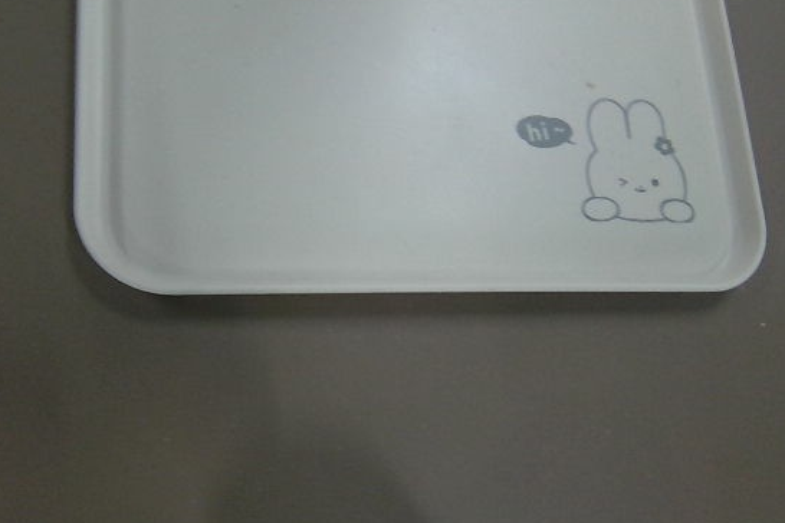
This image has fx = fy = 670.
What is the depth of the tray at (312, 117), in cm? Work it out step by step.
Real size ≈ 31.6 cm
Opposite edges: (76, 119), (745, 119)
Size in pixels = 745 - 76 = 669 px
Distance from the camera = focal length × real size / size in pixels = 670 × 31.6 / 669 = 31.6 cm
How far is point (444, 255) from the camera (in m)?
0.293
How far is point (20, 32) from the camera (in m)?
0.273
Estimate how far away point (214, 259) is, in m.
0.270
